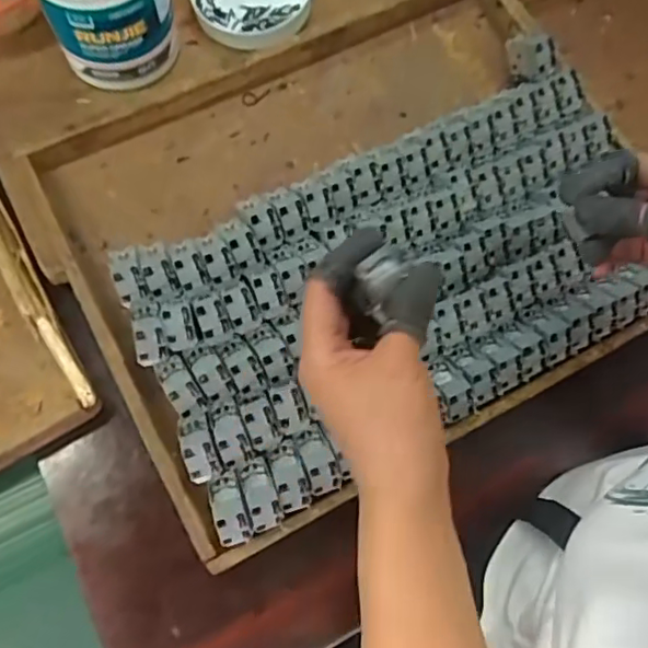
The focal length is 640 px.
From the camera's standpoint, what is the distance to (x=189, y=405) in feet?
1.608

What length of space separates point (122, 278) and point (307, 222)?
15.7cm

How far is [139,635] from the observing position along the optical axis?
49.2 centimetres

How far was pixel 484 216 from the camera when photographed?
57.2 cm

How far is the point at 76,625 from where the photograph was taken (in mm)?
507

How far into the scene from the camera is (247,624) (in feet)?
1.642

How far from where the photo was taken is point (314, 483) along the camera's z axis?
1.594 feet

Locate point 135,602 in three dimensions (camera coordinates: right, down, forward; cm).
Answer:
(-14.7, 21.7, 49.8)

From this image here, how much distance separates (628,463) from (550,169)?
0.269m

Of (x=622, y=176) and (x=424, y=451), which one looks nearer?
(x=424, y=451)

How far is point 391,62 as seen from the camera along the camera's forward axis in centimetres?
63.6

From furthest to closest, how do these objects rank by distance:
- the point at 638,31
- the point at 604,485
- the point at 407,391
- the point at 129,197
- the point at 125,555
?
the point at 638,31, the point at 129,197, the point at 125,555, the point at 604,485, the point at 407,391

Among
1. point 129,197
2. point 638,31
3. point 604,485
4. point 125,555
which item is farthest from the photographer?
point 638,31

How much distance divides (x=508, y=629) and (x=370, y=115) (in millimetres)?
464

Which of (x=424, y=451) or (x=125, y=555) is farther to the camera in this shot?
(x=125, y=555)

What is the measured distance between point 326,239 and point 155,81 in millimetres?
263

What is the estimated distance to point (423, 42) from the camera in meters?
0.647

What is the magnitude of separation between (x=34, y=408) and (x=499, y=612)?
1.330 feet

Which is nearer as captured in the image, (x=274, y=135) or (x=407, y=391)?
(x=407, y=391)

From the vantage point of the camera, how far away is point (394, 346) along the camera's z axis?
0.333 metres

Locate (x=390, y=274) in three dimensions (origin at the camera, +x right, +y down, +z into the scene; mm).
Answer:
(37, -28, 358)

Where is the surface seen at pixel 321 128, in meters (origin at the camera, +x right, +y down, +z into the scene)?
(-0.002, -0.189, 0.620)

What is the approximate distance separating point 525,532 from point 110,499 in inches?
13.00
